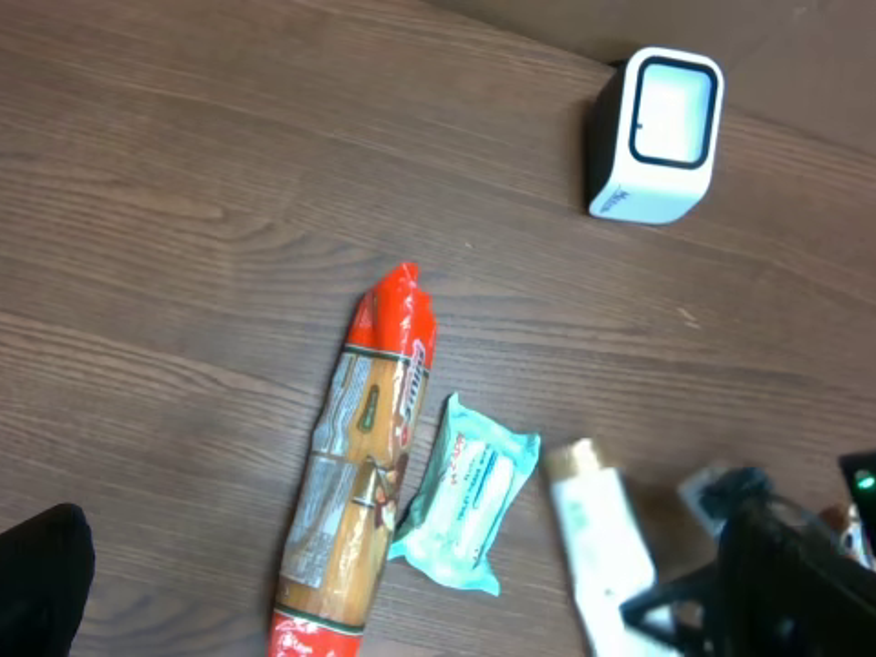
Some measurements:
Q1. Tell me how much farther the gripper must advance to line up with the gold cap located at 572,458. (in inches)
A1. 11.2

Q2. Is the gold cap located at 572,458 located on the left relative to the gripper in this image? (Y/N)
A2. N

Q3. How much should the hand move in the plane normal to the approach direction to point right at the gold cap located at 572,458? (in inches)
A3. 5.2 right, then 8.2 down

